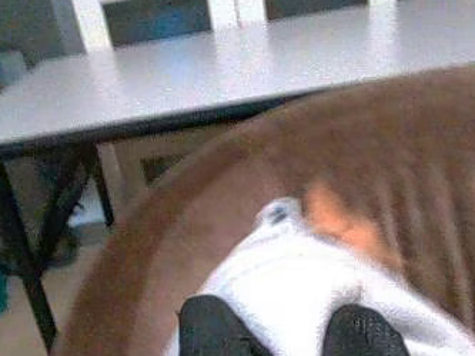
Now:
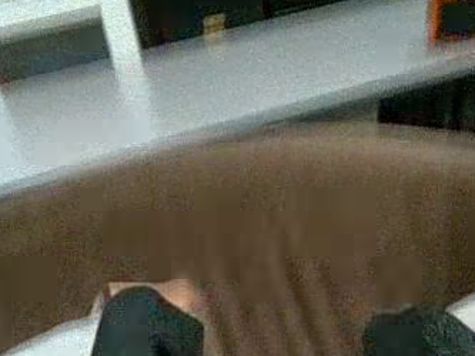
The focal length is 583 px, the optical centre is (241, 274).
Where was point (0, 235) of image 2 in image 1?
[329, 116]
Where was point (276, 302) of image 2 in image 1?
out of view
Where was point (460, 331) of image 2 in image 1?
on the gripper
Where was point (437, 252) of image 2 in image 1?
out of view
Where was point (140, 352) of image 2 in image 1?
on the gripper
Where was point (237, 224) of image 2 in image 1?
out of view
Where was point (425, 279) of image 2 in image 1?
out of view
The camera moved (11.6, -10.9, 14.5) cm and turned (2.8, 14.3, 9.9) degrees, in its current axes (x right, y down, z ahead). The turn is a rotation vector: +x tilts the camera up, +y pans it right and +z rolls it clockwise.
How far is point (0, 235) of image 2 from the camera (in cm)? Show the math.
Same point in image 1: (329, 116)
Lens distortion: small
Without the rotation = (329, 116) rotated by (-2.8, -14.3, -9.9) degrees = (157, 146)
Shift in x = 157 - 0 = 157 px
Pixels from centre = 157 - 241 = -84 px
Depth = (focal length * move right - pixels from centre * move ahead) / shift = (583 * 11.6 - (-84) * 14.5) / 157 = (6762.8 - (-1218)) / 157 = 7980.8 / 157 = 50.8 cm
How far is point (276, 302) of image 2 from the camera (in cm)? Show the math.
Same point in image 1: out of view, so can't triangulate
Depth by eye ≈ 51.3 cm
